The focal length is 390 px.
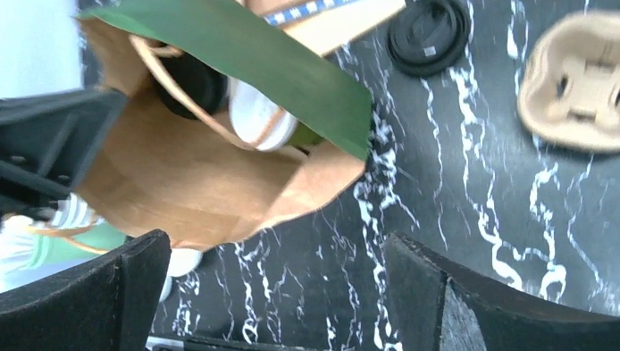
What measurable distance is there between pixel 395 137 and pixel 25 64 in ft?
2.317

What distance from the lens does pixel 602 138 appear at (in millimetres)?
326

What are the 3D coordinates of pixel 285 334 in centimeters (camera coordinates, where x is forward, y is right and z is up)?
(53.3, -3.5, -22.4)

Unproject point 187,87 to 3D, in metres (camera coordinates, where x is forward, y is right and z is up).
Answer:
(0.361, -0.115, 0.082)

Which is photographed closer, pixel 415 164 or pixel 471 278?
pixel 471 278

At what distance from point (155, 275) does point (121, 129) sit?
256 mm

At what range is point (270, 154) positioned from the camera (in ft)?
1.411

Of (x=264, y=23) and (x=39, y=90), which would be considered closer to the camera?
(x=264, y=23)

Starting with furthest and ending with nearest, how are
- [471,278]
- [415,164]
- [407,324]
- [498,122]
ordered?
[415,164], [498,122], [407,324], [471,278]

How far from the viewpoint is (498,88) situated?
1.385ft

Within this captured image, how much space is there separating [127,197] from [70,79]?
617 millimetres

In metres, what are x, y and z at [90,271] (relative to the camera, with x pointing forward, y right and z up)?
(0.096, -0.057, -0.025)

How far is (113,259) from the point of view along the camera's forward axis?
0.107m

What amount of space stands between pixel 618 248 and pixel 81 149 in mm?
472

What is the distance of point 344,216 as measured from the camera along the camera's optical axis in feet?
1.634

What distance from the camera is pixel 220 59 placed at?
25.3cm

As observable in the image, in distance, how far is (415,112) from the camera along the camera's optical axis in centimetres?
46.2

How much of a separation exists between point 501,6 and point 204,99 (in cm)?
32.7

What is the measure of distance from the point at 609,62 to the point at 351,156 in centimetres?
26.7

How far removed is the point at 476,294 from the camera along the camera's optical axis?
84 millimetres

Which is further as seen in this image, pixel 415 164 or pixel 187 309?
pixel 187 309

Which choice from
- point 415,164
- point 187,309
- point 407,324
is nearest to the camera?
point 407,324

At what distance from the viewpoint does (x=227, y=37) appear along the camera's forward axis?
282 mm
